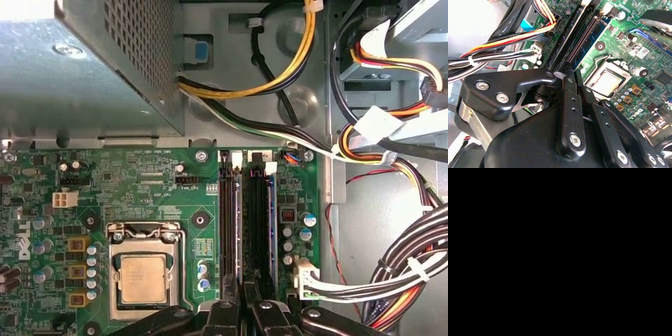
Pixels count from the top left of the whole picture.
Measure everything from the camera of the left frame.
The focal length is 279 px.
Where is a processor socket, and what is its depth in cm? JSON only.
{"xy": [143, 269], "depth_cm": 18.3}
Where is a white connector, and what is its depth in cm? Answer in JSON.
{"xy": [304, 273], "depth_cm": 16.5}
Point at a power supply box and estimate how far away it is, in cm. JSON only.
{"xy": [91, 63], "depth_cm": 7.0}
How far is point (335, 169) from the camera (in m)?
0.195
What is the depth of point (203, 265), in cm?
18.6
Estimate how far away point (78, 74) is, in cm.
7.7
